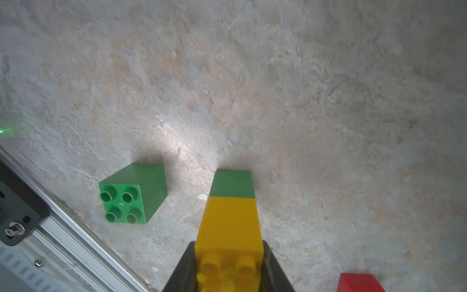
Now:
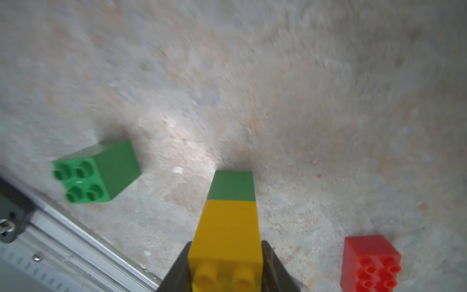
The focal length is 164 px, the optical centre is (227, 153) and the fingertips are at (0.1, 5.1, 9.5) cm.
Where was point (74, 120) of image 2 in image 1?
[113, 140]
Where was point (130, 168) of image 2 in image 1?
[160, 191]
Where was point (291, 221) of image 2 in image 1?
[297, 254]
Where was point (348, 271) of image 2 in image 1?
out of view
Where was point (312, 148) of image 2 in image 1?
[324, 195]
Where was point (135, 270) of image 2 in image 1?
[139, 285]
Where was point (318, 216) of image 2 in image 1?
[321, 252]
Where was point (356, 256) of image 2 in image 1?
[349, 290]
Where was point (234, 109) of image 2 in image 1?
[263, 154]
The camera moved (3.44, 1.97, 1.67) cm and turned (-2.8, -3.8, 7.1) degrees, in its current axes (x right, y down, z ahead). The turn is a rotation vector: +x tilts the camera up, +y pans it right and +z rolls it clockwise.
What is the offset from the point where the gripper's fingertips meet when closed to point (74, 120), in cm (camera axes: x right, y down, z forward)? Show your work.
Match in image 1: (113, 140)
Lens distortion: small
Without the rotation = (113, 140) rotated by (2.8, 3.8, -7.1) degrees = (127, 146)
Parallax in x = 127 - 74 = 53 px
Pixels from centre = 127 - 227 = -100 px
Depth = (focal length * move right - pixels from centre * move ahead) / parallax = (164 * 3.44 - (-100) * 1.67) / 53 = (564.16 - (-167)) / 53 = 731.16 / 53 = 13.8 cm
Right of the camera ≈ -12.9 cm
Down from the camera ≈ -2.6 cm
Offset = (right, down, depth) - fingertips = (-12.9, -2.6, 13.8) - (0.1, 5.1, 9.5) = (-13.0, -7.7, 4.3) cm
If I closed now, would that point be between the fingertips? no
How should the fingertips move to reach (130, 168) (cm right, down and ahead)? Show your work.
Match in image 1: (160, 191)
Lens distortion: small
Without the rotation = (160, 191) rotated by (2.8, 3.8, -7.1) degrees = (177, 189)
Parallax in x = 177 - 130 = 47 px
Pixels from centre = 177 - 227 = -50 px
Depth = (focal length * move right - pixels from centre * move ahead) / parallax = (164 * 3.44 - (-50) * 1.67) / 47 = (564.16 - (-83.5)) / 47 = 647.66 / 47 = 13.8 cm
Right of the camera ≈ -8.2 cm
Down from the camera ≈ 1.1 cm
Offset = (right, down, depth) - fingertips = (-8.2, 1.1, 13.8) - (0.1, 5.1, 9.5) = (-8.3, -4.0, 4.3) cm
If I closed now, would that point be between the fingertips? no
